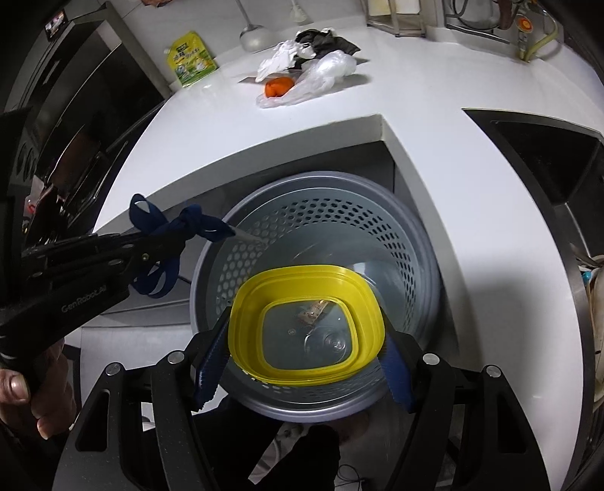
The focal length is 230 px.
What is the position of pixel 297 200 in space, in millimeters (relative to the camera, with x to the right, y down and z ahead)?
(-8, -74, 293)

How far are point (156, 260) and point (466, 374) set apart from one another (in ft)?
0.58

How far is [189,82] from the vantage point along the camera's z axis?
510mm

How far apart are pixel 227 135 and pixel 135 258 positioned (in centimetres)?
20.6

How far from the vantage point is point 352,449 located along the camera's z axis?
626 millimetres

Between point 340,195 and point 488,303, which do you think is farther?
point 340,195

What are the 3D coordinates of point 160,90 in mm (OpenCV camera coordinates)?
(-453, -529, 485)

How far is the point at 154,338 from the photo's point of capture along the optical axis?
1.02m

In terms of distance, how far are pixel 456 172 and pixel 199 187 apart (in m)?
0.27

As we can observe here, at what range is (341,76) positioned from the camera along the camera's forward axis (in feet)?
0.70

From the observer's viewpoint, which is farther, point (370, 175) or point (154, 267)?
point (370, 175)

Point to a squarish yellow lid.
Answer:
(306, 327)

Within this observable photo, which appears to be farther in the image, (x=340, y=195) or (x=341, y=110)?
(x=340, y=195)

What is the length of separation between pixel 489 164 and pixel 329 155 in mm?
171

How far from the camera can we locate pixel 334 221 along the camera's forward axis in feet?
1.06

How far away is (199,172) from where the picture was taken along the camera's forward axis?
0.23 metres

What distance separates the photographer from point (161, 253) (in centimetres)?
13.1

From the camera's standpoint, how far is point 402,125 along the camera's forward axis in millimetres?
173
